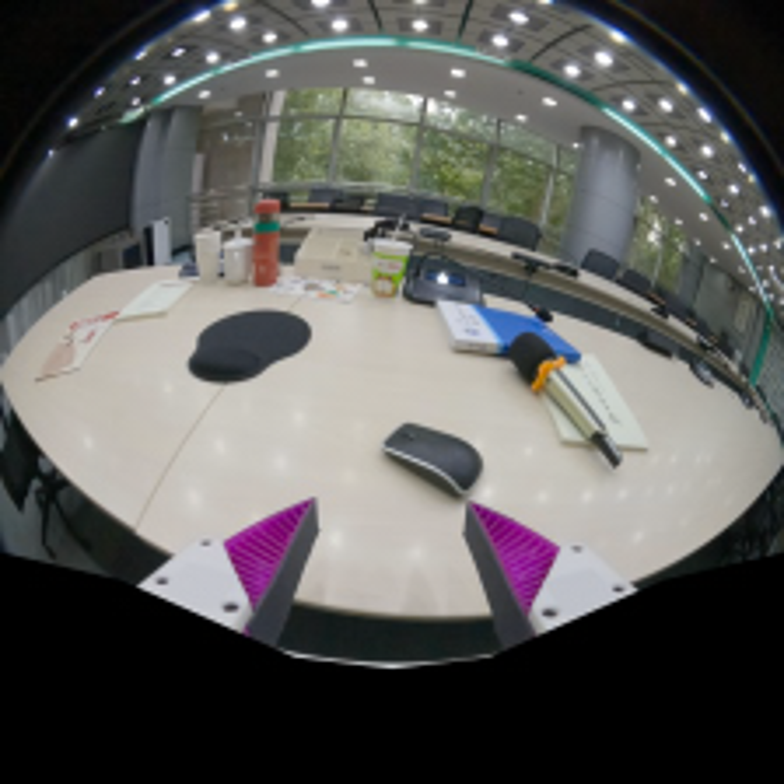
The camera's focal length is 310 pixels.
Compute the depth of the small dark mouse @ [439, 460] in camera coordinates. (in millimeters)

Roughly 295 mm

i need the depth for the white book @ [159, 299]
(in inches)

Roughly 22.5 in

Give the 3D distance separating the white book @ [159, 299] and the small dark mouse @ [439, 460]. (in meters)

Roughly 0.750 m

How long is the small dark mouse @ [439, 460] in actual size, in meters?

Roughly 0.097 m

